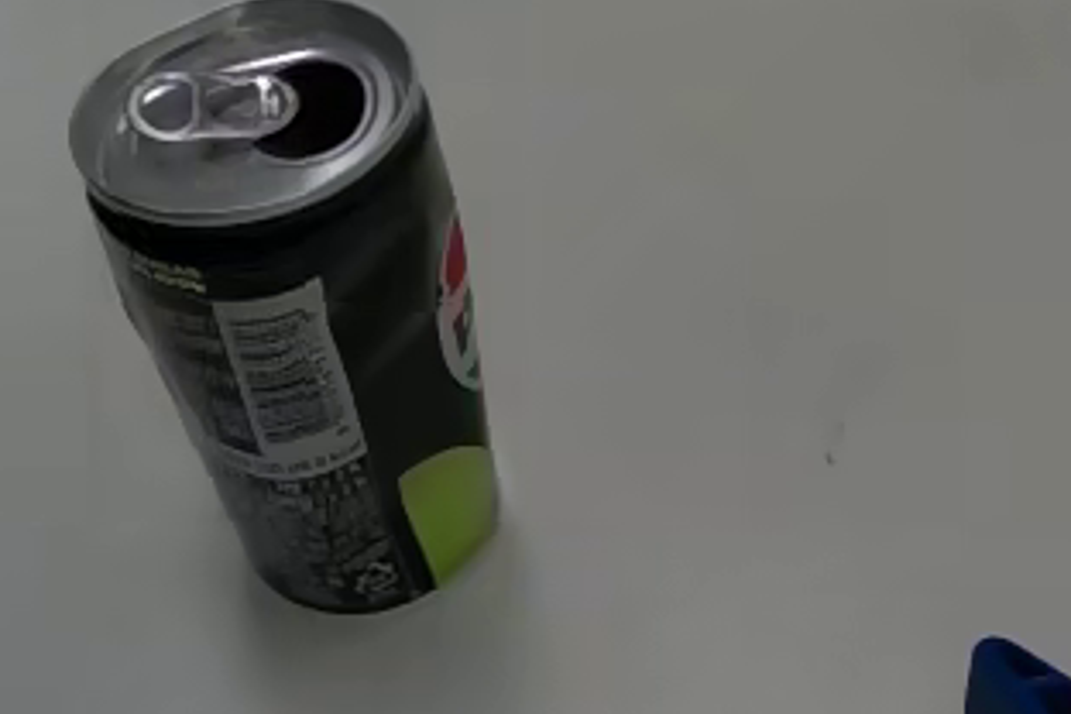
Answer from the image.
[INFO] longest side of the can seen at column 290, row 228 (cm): 11
